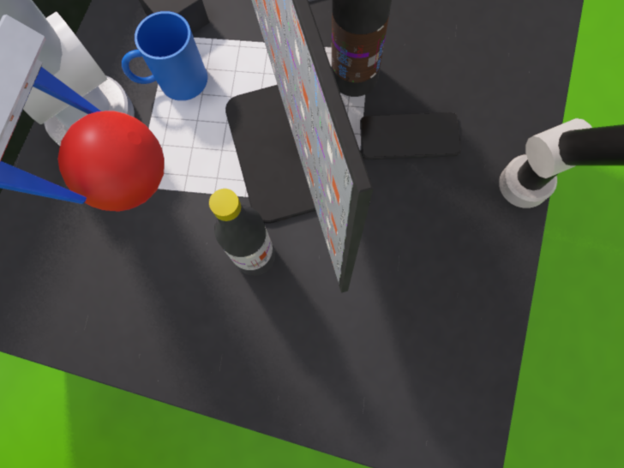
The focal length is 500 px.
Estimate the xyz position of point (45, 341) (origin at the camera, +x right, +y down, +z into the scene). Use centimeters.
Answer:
(-37.7, 15.2, 70.6)

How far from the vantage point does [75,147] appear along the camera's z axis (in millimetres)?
382

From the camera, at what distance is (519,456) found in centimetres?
130.8

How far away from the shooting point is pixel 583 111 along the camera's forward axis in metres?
1.581

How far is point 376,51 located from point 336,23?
75mm

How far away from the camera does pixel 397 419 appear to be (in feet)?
2.180

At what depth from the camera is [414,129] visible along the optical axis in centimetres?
77.2

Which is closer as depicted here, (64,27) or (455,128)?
(64,27)

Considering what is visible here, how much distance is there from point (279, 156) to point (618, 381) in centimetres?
117.9

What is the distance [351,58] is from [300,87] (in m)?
0.347

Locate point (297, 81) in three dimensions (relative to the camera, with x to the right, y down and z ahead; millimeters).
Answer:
(-12, -123, 404)

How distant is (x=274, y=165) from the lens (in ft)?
2.493

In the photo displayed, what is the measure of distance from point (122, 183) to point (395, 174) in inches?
18.30

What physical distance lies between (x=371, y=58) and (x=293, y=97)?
287mm

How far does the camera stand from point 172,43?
0.786 meters

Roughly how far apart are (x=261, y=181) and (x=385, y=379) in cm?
33.7

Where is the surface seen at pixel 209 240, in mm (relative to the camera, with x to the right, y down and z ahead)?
(-152, 9, 741)

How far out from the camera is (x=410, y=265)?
0.722m

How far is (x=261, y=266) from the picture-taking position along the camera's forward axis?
0.682 metres
